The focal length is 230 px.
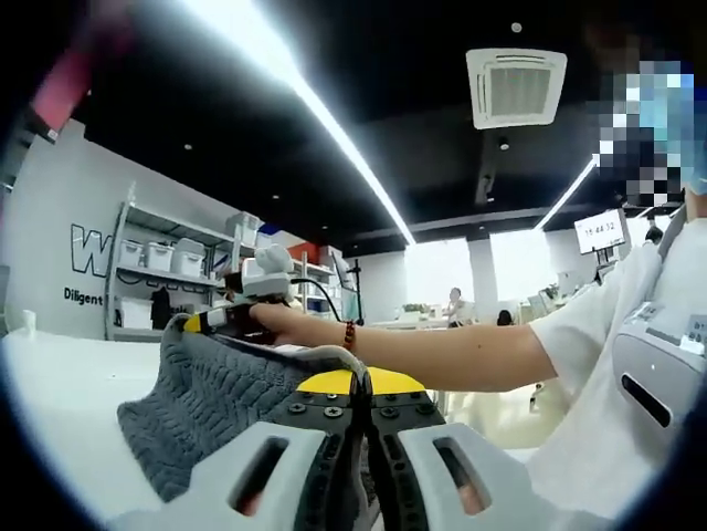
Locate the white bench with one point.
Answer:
(65, 409)

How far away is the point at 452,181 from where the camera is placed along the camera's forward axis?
137.00 inches

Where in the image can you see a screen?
(600, 230)

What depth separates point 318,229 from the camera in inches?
185.61

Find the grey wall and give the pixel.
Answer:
[65,221]

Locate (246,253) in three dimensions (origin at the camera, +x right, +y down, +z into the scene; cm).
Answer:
(-156.2, -15.7, 303.9)

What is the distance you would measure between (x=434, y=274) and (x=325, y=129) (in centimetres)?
433.0

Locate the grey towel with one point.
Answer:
(215, 398)

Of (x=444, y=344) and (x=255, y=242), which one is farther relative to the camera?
(x=255, y=242)

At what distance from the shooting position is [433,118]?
85.60 inches

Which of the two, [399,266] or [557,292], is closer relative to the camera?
[557,292]

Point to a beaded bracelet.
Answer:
[349, 335]

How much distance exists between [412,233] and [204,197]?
449.7 cm

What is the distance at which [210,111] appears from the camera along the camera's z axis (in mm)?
1591

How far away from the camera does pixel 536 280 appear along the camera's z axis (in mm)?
4575

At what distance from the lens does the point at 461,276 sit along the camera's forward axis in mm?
5309

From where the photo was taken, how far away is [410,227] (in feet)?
17.115

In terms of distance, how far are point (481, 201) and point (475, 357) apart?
4.742 metres

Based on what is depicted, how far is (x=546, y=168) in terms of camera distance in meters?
2.704

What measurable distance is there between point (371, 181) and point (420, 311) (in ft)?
7.212

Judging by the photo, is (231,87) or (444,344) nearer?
(444,344)

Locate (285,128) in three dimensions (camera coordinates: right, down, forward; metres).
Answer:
(-0.778, -1.467, 2.130)
